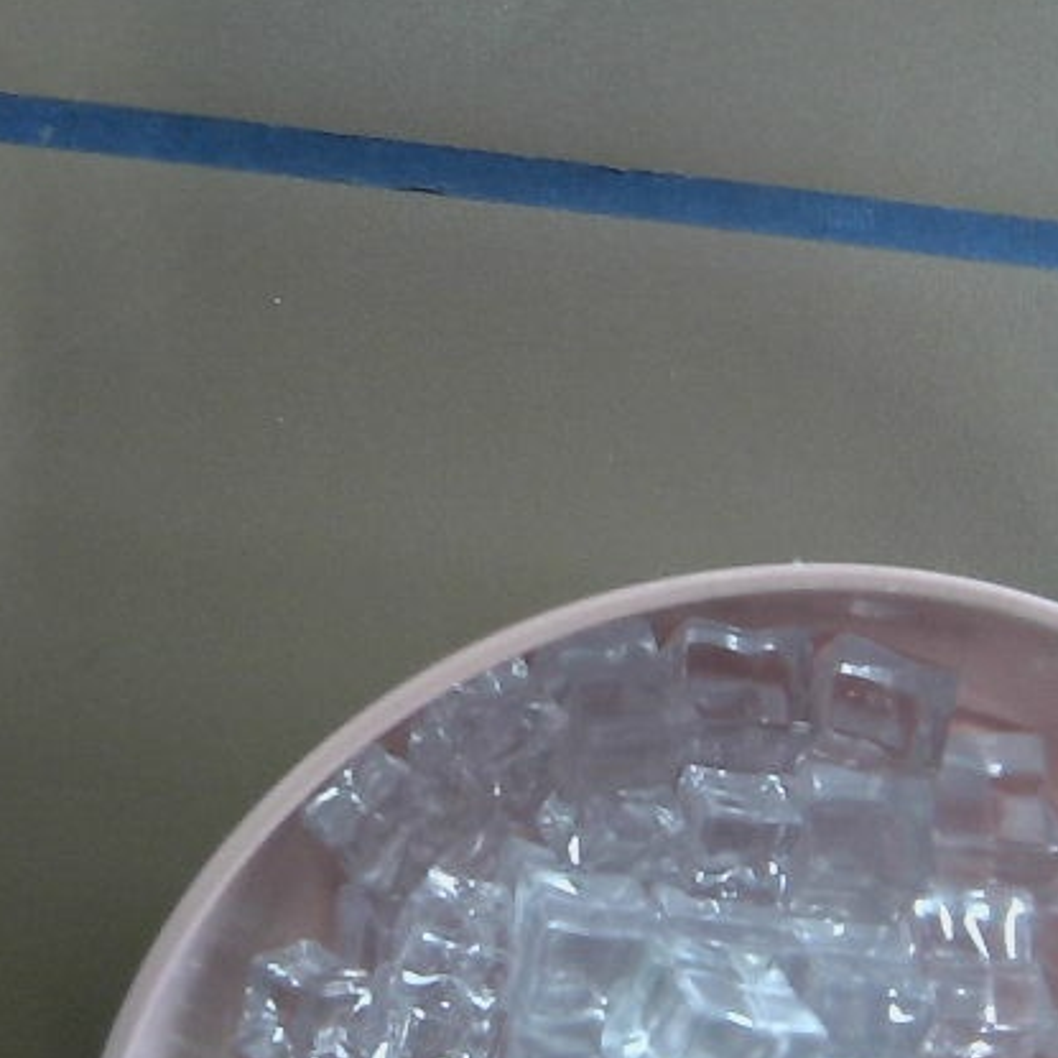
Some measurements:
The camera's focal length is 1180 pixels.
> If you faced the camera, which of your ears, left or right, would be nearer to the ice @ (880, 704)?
left
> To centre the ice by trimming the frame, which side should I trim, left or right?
left
